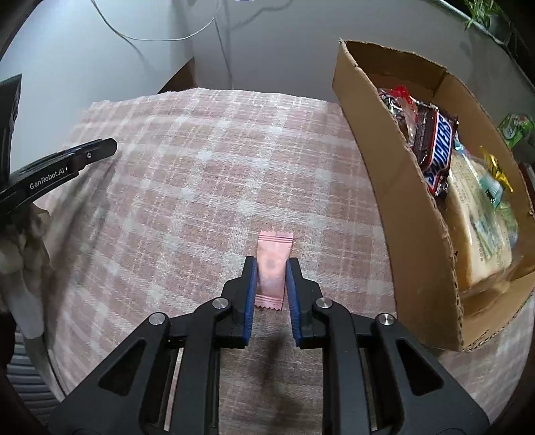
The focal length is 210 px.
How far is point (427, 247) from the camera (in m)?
0.08
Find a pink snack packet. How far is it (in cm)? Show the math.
Position in the image: (274, 247)
Endpoints: (264, 307), (276, 232)
Apparent span = √((276 - 264)² + (307 - 232)²) = 76 px
Physical span ≈ 4.8 cm
Distance = focal length × physical span / apparent span = 210 × 4.8 / 76 = 13.3 cm
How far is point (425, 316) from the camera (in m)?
0.08
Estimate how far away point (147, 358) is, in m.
0.04
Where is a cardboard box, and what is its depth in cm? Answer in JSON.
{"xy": [431, 310], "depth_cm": 7.2}
